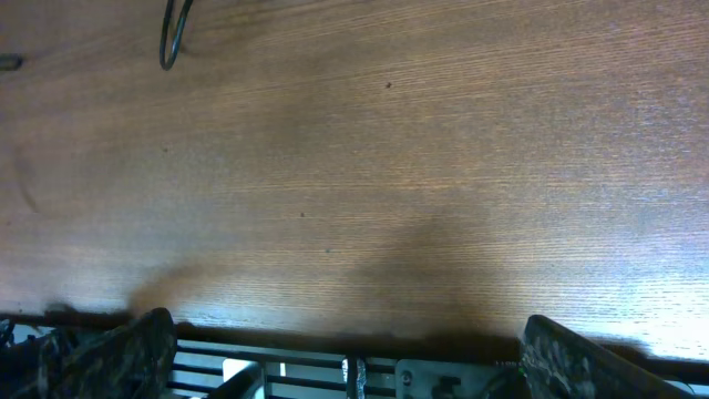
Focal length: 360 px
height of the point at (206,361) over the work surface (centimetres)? 1.9 cm.
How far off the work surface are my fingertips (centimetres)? 23.1 cm.
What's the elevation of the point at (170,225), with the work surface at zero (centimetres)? 0.0 cm.
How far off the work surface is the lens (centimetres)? 32.1 cm.
